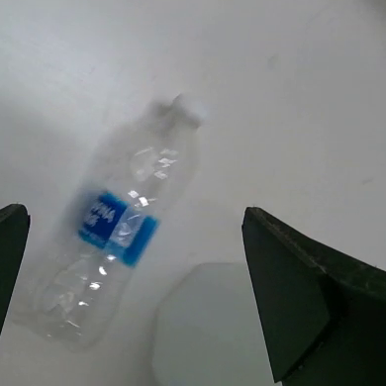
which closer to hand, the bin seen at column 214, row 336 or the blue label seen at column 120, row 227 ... the blue label
